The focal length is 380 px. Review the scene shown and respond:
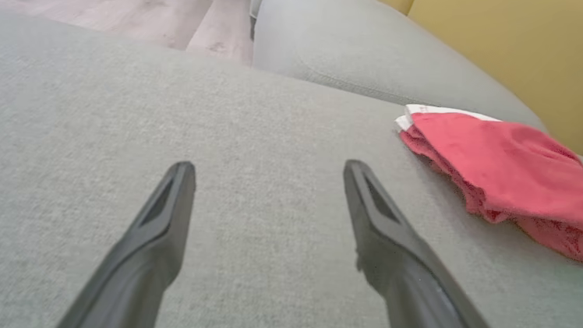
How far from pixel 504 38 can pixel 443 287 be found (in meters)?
1.177

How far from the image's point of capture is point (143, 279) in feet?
0.236

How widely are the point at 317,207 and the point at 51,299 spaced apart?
156 mm

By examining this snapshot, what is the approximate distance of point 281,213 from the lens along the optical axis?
0.239 meters

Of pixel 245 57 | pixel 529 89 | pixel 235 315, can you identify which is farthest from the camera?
pixel 245 57

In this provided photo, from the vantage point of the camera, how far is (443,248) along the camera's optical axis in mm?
258

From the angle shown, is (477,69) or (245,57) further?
(245,57)

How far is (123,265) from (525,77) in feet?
3.564

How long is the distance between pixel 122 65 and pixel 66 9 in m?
1.425

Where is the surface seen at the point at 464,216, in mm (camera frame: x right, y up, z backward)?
(130, -39, -297)

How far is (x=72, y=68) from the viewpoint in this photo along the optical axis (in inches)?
12.37

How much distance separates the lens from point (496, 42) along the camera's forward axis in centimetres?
107.4

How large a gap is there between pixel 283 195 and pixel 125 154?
4.15 inches

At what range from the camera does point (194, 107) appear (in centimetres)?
31.3

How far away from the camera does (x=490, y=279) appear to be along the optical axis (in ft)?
0.823

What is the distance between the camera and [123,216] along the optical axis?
201 millimetres

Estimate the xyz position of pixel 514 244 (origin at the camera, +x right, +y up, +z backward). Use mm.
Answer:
(162, -58, -288)

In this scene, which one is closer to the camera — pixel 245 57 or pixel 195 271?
pixel 195 271

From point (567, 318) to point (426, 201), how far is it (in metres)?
0.109

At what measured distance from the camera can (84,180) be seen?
8.37 inches

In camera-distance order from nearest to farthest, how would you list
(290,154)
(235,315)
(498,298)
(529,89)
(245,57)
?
(235,315) → (498,298) → (290,154) → (529,89) → (245,57)

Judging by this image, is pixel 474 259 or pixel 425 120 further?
pixel 425 120

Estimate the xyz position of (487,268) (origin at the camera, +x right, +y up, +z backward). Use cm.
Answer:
(12.7, -6.8, -25.8)
